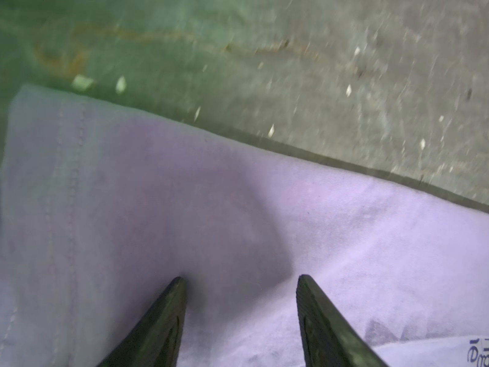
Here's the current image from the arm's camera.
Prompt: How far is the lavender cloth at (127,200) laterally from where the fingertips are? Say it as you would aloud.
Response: five centimetres left

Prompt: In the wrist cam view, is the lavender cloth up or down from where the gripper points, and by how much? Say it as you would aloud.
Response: four centimetres up

